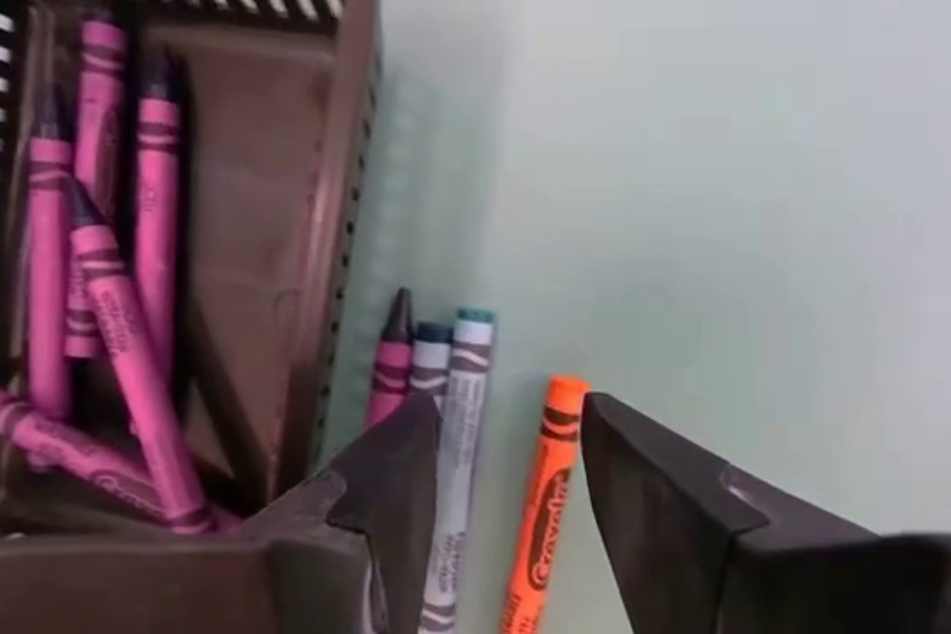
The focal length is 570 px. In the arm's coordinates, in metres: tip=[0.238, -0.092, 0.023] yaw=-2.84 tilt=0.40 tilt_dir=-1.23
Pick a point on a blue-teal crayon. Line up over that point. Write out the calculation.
Blue-teal crayon: pixel (455, 439)
Going straight down, the gripper lands at: (502, 410)
Error right in the picture ≈ -0.011 m
Error up in the picture ≈ -0.006 m
Picture right, in the arm's axes = (cos(yaw), sin(yaw)) = (cos(-2.84), sin(-2.84)) = (-0.955, -0.297)
Picture up, in the arm's axes = (-sin(yaw), cos(yaw)) = (0.297, -0.955)
Move = error right * picture right + error up * picture up = -0.011 * (-0.955, -0.297) + (-0.006) * (0.297, -0.955) = (0.009, 0.009) m
New position = tip + move = (0.238, -0.092) + (0.009, 0.009) = (0.247, -0.083) m
Length of the move = sqrt(0.009^2 + 0.009^2) = 0.013 m
Lined up before the move (within 0.02 m)? 0.013 < 0.02, so yes
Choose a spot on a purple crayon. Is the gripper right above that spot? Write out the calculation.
Purple crayon: pixel (393, 360)
Going straight down, the gripper lands at: (502, 410)
Error right in the picture ≈ -0.025 m
Error up in the picture ≈ 0.012 m
Picture right, in the arm's axes = (cos(yaw), sin(yaw)) = (cos(-2.84), sin(-2.84)) = (-0.955, -0.297)
Picture up, in the arm's axes = (-sin(yaw), cos(yaw)) = (0.297, -0.955)
Move = error right * picture right + error up * picture up = -0.025 * (-0.955, -0.297) + 0.012 * (0.297, -0.955) = (0.027, -0.004) m
New position = tip + move = (0.238, -0.092) + (0.027, -0.004) = (0.265, -0.096) m
Length of the move = sqrt(0.027^2 + (-0.004)^2) = 0.027 m
Lined up (within 0.02 m)? 0.027 >= 0.02, so no
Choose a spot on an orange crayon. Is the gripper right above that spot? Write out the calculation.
Orange crayon: pixel (538, 508)
Going straight down, the gripper lands at: (502, 410)
Error right in the picture ≈ 0.008 m
Error up in the picture ≈ -0.021 m
Picture right, in the arm's axes = (cos(yaw), sin(yaw)) = (cos(-2.84), sin(-2.84)) = (-0.955, -0.297)
Picture up, in the arm's axes = (-sin(yaw), cos(yaw)) = (0.297, -0.955)
Move = error right * picture right + error up * picture up = 0.008 * (-0.955, -0.297) + (-0.021) * (0.297, -0.955) = (-0.014, 0.018) m
New position = tip + move = (0.238, -0.092) + (-0.014, 0.018) = (0.224, -0.074) m
Length of the move = sqrt((-0.014)^2 + 0.018^2) = 0.023 m
Lined up (within 0.02 m)? 0.023 >= 0.02, so no
